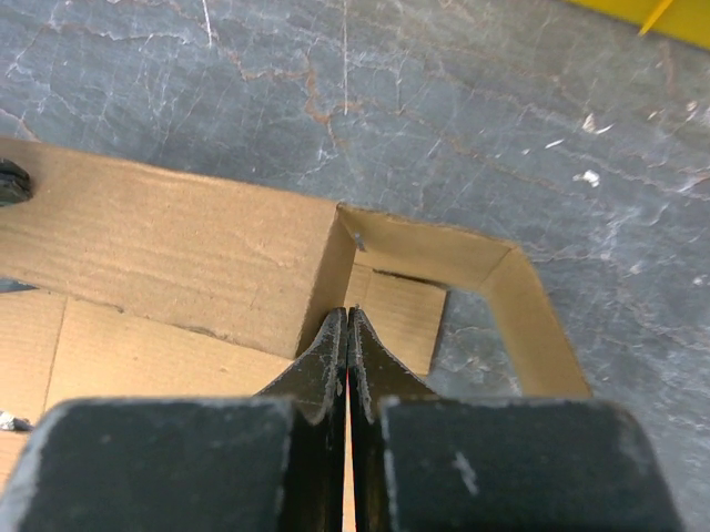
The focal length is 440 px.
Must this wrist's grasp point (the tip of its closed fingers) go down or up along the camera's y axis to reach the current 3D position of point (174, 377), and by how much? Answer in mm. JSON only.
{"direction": "down", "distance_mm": 43}

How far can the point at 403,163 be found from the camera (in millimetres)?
217

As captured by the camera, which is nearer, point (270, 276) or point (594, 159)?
point (270, 276)

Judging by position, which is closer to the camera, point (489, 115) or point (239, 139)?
point (489, 115)

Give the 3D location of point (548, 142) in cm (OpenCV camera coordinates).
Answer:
(9.2, -5.9, 20.3)

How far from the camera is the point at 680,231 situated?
191mm

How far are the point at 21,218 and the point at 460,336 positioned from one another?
185 mm

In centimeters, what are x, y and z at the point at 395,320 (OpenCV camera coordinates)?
(2.0, 2.6, 21.0)

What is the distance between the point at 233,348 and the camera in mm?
231

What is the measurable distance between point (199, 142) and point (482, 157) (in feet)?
0.499

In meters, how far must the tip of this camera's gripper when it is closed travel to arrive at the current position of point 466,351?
0.086

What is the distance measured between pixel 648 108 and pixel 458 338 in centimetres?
13.6

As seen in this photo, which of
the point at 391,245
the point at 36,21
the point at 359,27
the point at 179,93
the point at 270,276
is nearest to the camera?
the point at 270,276

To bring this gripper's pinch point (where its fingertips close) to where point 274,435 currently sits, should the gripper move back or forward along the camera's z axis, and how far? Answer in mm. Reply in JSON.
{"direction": "back", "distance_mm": 116}

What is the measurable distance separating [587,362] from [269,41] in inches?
9.01

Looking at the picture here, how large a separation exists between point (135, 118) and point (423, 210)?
0.571 feet

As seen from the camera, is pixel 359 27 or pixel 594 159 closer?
pixel 594 159

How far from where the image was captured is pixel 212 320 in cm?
12.9

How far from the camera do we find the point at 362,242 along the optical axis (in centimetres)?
15.6

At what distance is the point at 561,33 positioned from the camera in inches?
7.99

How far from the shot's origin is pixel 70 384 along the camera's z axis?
0.248 m

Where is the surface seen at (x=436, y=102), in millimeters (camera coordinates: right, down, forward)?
(41, -81, 214)

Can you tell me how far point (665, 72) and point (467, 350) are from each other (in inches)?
6.10

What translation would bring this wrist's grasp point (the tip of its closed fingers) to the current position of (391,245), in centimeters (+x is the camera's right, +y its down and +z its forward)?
(1.6, -2.6, 0.5)

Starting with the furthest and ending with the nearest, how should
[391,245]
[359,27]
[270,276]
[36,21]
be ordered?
[36,21] → [359,27] → [391,245] → [270,276]

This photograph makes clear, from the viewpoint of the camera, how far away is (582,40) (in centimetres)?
20.1

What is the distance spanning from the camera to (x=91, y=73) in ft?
0.839
